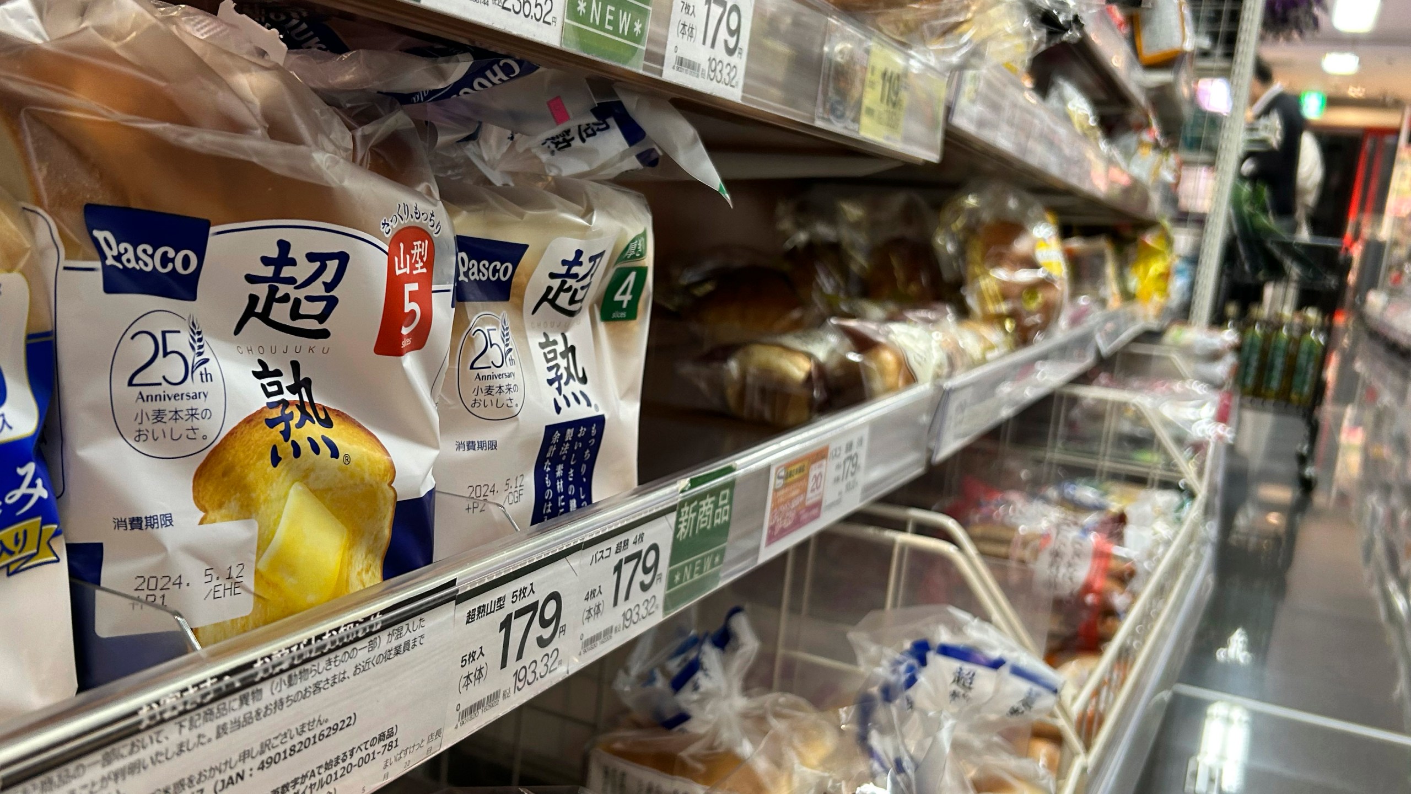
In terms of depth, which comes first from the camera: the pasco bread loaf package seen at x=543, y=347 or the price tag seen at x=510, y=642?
The price tag

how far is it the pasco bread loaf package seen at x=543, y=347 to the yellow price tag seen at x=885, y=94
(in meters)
About 0.237 meters

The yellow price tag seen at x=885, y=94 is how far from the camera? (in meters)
About 0.647 meters

